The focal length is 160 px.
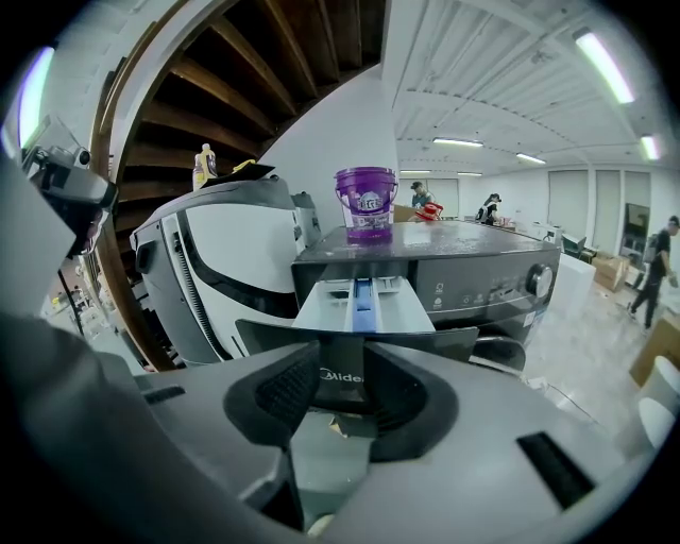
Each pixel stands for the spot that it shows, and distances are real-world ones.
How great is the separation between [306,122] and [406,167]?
15.743 feet

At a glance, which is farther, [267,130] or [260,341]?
[267,130]

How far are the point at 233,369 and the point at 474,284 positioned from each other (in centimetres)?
31.7

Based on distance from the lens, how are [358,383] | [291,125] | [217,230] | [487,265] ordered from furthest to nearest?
[291,125], [217,230], [487,265], [358,383]

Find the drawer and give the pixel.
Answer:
[361,303]

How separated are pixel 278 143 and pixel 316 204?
0.780m

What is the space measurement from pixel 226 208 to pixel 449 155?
604.0 centimetres

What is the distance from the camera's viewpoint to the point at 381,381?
0.090 m

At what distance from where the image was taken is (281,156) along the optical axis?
4.658 ft

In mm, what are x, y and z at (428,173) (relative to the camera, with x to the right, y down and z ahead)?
(3116, -3428, 4944)

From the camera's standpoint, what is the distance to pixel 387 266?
0.784ft

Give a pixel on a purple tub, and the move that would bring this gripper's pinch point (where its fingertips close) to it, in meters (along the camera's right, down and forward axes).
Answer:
[367, 205], offset (0.067, -0.209, 0.279)

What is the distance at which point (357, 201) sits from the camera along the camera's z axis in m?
0.388

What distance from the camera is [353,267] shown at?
0.825 feet

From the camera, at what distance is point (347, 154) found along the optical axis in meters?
1.451

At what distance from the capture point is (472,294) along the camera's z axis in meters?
0.228

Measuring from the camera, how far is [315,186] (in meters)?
1.546

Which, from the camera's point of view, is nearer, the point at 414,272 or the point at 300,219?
the point at 414,272

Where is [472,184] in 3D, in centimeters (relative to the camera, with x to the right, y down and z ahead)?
(493.8, -319.1, 473.0)
